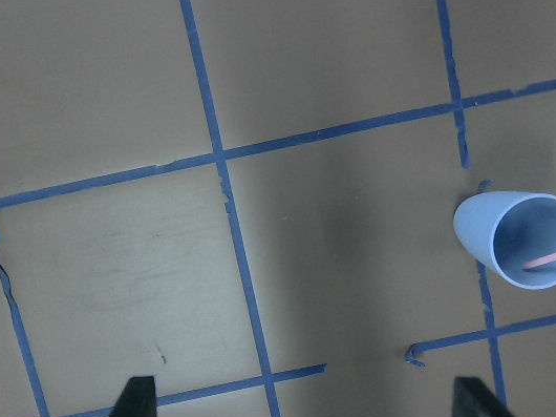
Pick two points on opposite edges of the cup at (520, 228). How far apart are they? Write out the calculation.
Physical size ≈ 7.9 cm
Endpoints: (520, 191), (520, 288)
Size in pixels = 288 - 191 = 97 px
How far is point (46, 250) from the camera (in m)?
0.493
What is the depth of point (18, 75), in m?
0.471
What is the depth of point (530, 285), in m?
0.401
